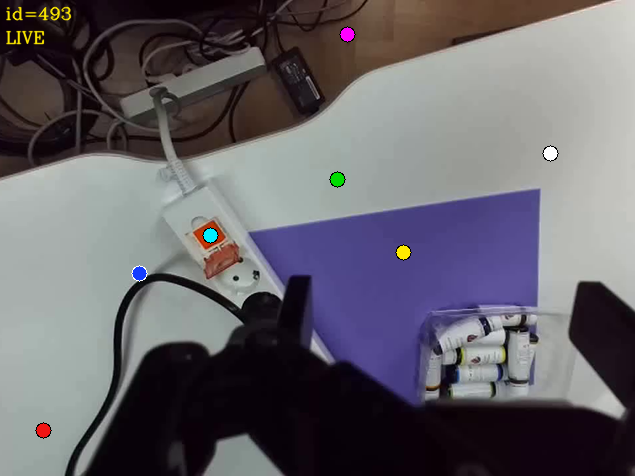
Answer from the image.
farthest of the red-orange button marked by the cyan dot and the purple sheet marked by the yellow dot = the purple sheet
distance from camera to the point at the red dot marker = 20 in
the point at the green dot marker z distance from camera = 19 in
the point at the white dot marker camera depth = 20 in
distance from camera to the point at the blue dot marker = 19 in
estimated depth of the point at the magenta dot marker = 45 in
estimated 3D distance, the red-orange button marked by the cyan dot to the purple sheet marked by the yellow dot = 8 in
